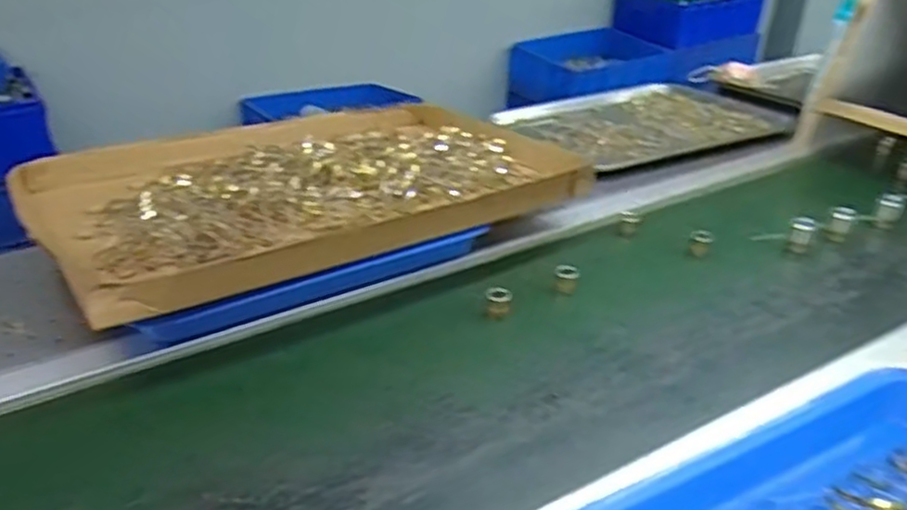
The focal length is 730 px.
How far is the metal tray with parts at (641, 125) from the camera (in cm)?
106.9
